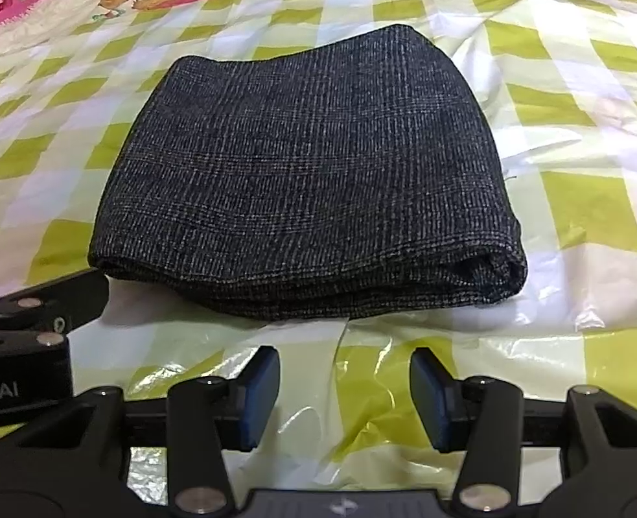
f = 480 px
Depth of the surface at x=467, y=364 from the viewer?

17.9 centimeters

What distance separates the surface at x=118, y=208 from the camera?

22.1 centimeters

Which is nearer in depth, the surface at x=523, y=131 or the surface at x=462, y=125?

The surface at x=462, y=125

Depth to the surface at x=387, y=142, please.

25.6 centimeters

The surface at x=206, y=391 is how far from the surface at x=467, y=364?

12.1 centimeters

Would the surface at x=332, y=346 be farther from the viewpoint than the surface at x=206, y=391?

Yep

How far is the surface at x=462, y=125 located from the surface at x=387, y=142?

4.2 centimeters

